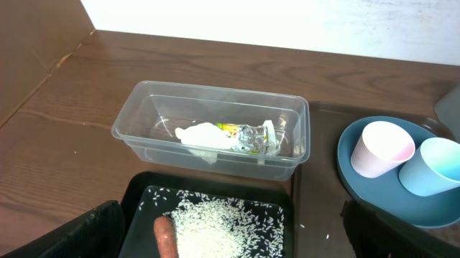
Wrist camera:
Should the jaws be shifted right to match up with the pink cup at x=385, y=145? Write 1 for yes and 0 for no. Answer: 1
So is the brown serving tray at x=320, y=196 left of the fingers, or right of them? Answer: right
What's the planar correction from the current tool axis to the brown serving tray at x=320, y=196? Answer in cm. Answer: 15.2 centimeters to the right; 20.8 centimeters down
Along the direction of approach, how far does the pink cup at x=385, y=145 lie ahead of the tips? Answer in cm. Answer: 25.9 centimeters
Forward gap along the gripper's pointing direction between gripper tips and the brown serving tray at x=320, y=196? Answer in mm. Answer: 238 millimeters
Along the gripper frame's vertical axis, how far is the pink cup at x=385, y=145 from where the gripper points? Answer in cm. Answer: 11.9 centimeters down
